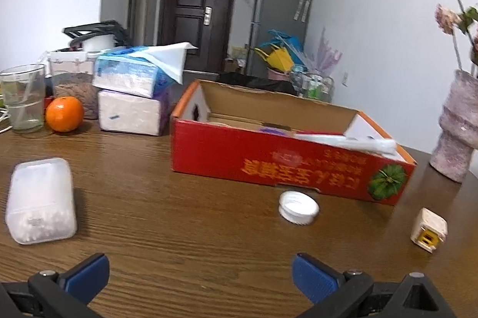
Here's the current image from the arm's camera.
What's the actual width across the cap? To fit around the cap, the fingers should spread 1.8 in.
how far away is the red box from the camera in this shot The red box is at a depth of 13.0 in.
